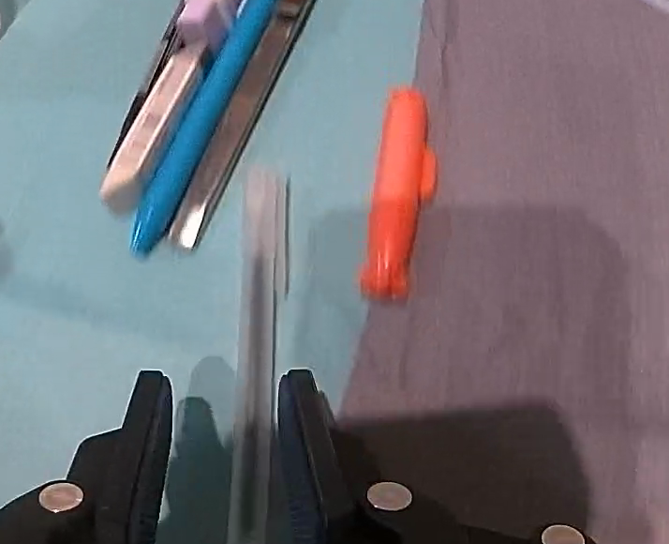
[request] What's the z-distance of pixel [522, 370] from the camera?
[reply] 15.2 centimetres
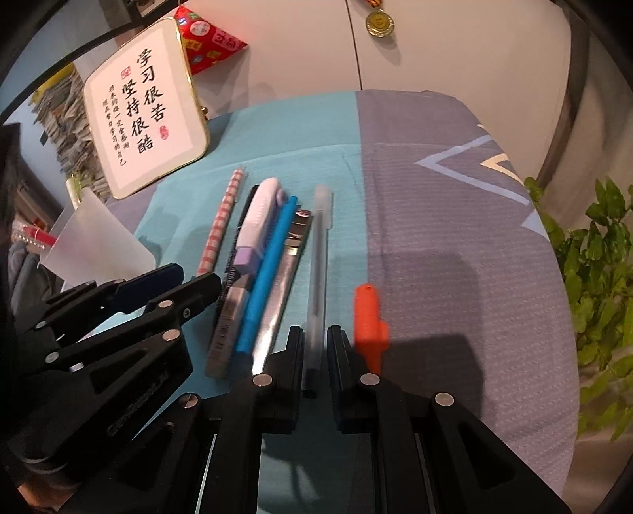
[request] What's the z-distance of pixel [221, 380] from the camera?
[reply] 12.7 centimetres
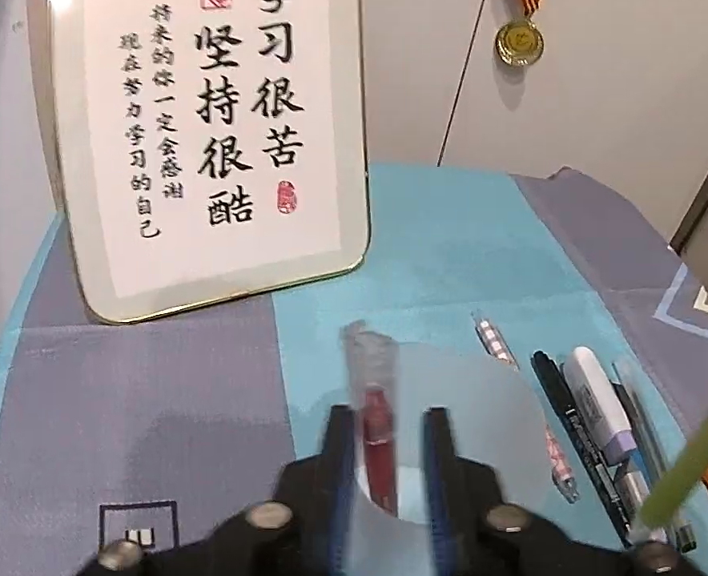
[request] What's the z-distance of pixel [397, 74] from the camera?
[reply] 59.1 centimetres
